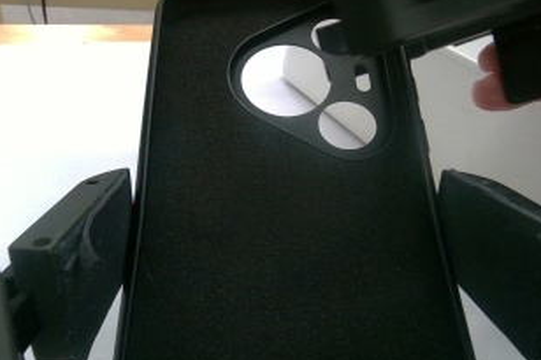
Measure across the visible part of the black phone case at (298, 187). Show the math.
Real span ~ 7.0 cm
Opposite edges: (137, 187), (432, 187)
Apparent span = 432 - 137 = 295 px
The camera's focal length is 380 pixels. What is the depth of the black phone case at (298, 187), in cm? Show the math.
Distance = focal length * real span / apparent span = 380 * 7.0 / 295 = 9.0 cm
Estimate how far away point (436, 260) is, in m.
0.083
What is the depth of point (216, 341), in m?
0.080
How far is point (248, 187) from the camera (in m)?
0.093
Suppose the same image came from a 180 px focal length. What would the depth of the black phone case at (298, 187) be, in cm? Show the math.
Distance = focal length * real span / apparent span = 180 * 7.0 / 295 = 4.3 cm
